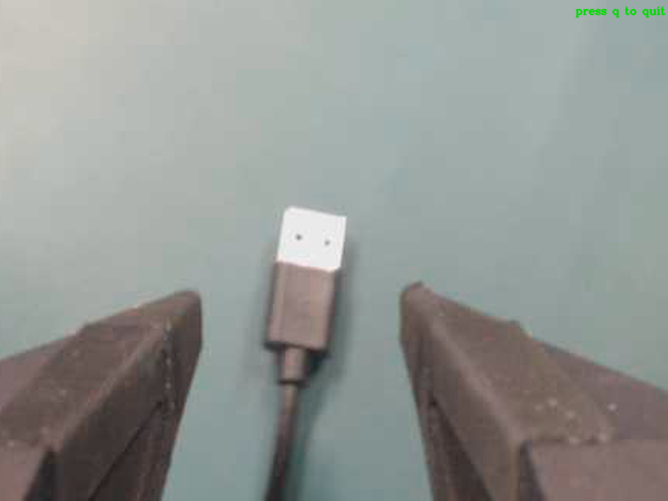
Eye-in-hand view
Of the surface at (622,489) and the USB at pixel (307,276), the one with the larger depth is the USB at pixel (307,276).
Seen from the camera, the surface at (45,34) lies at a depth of 186 millimeters.
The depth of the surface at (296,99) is 189 millimeters.
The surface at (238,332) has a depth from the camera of 179 millimeters.
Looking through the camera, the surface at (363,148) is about 189 millimeters away.
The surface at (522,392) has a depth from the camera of 98 millimeters.
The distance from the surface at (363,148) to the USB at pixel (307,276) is 33 millimeters.
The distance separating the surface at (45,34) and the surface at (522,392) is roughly 125 millimeters.
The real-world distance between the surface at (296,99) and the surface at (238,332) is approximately 45 millimeters.
